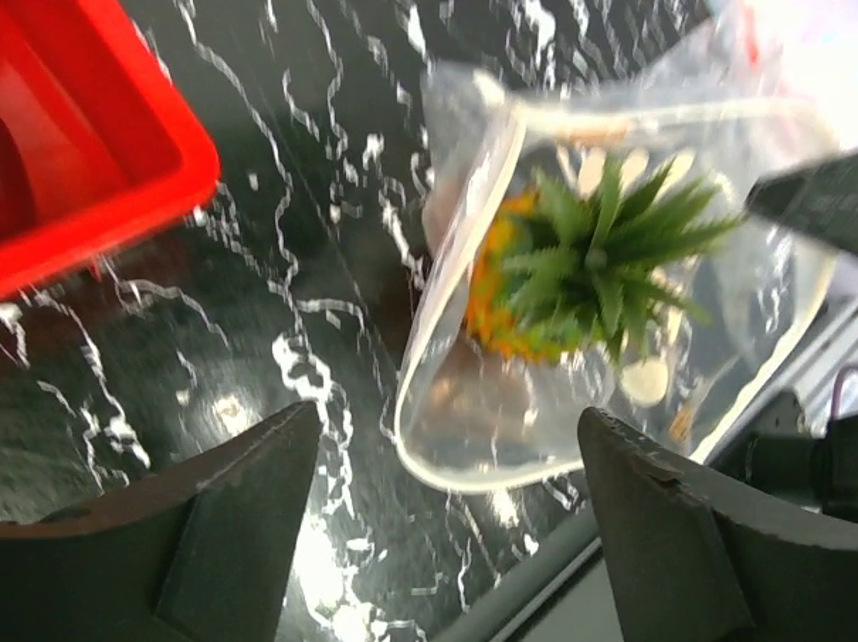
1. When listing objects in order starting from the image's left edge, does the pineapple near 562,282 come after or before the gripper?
after
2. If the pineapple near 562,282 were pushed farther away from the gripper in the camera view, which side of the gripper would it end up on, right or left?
right
